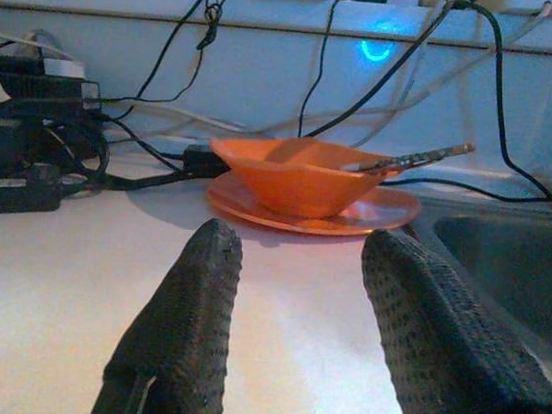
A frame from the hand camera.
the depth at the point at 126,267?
Approx. 0.273 meters.
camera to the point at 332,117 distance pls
Approx. 0.548 meters.
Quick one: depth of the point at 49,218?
Approx. 0.335 meters.
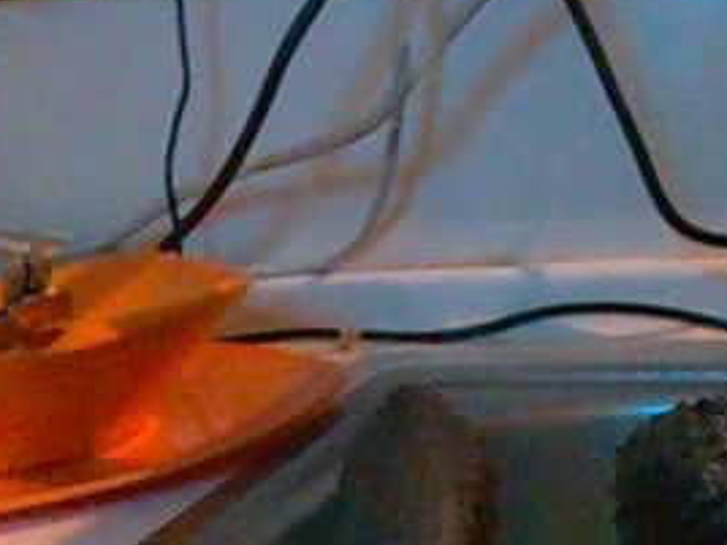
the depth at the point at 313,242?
Approx. 0.577 meters.
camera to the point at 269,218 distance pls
Approx. 0.585 meters.
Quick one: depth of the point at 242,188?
Approx. 0.584 meters.
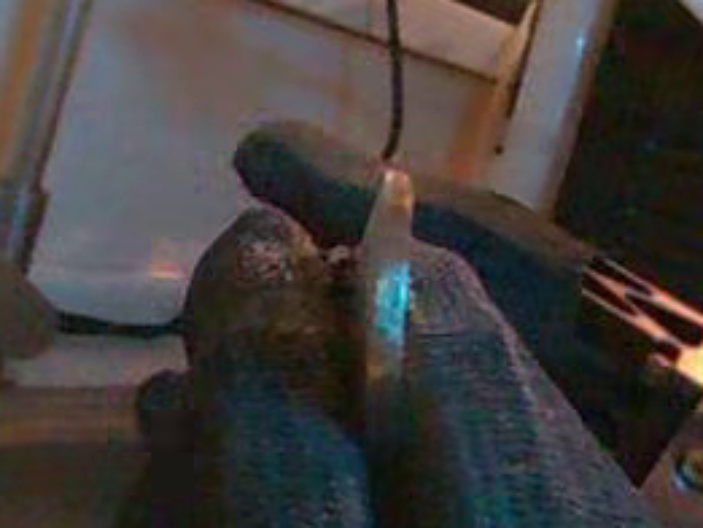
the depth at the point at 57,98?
Approx. 0.442 meters.
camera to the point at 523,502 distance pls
Approx. 0.064 meters.
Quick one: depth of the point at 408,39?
Approx. 0.651 meters.
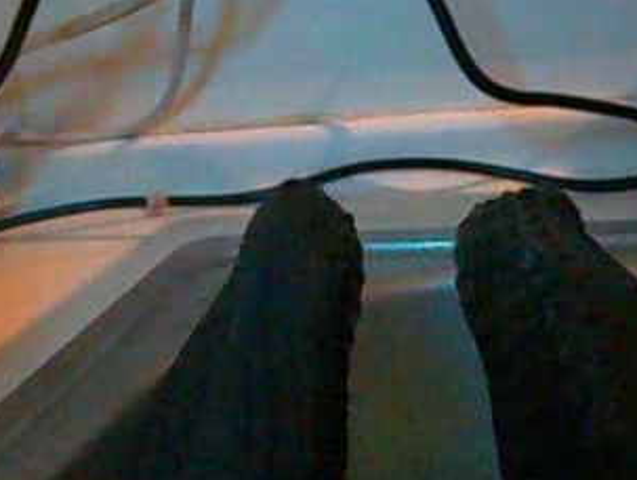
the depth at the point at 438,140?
Approx. 0.383 meters.
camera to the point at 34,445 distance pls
Approx. 0.253 meters.
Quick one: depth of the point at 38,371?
Approx. 0.291 meters.
